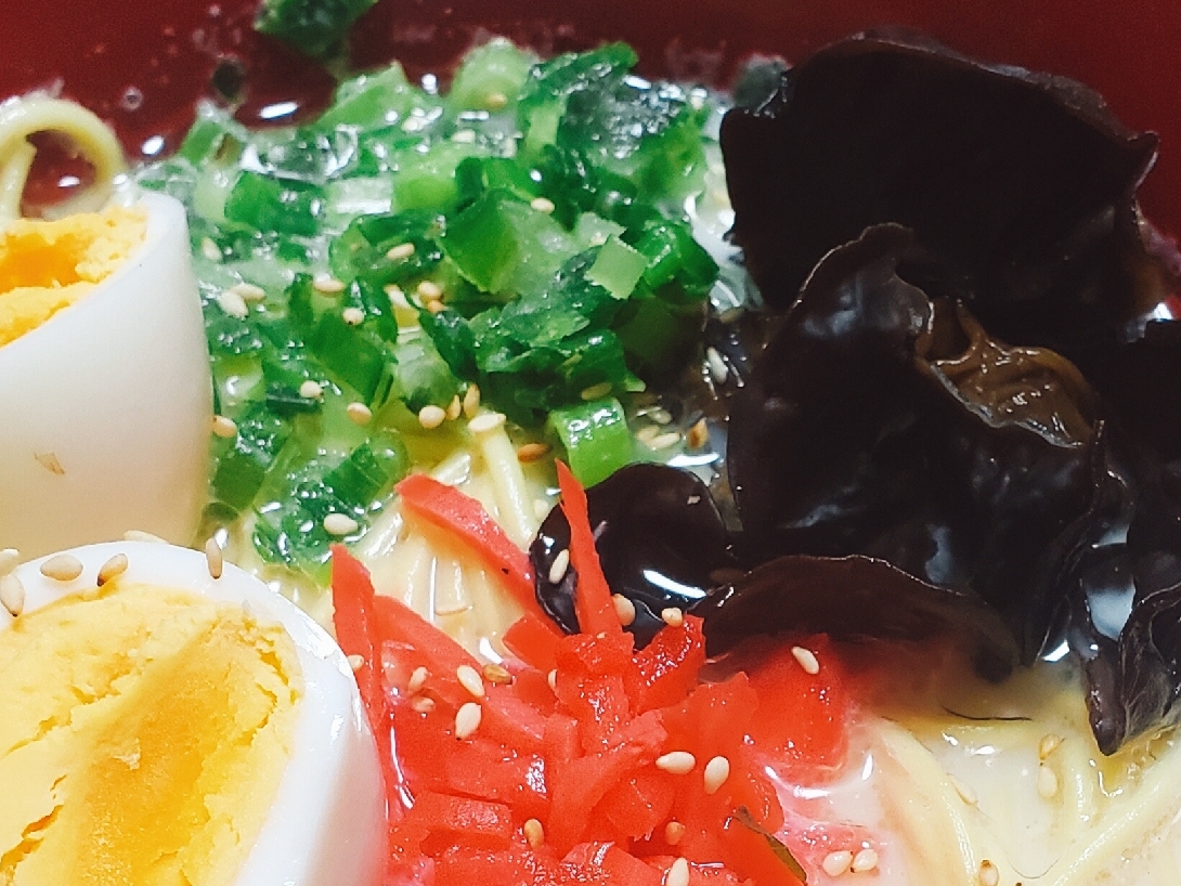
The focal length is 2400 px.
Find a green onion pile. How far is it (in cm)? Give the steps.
Pixel: (436, 262)
Endpoints: (215, 388), (713, 106)
Size in the image = sqrt((713 - 215)^2 + (388 - 106)^2) = 572 px
Physical size: about 5.7 cm
Depth = focal length * physical size / size in the image = 2400 * 5.7 / 572 = 23.9 cm
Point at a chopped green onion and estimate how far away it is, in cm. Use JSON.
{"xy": [323, 2], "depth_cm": 25.5}
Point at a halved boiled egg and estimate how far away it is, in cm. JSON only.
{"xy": [76, 867], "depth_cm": 18.3}
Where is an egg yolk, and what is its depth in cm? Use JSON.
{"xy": [89, 797], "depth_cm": 18.5}
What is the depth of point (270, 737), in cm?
19.2
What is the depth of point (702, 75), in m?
0.264
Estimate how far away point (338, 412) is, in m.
0.234
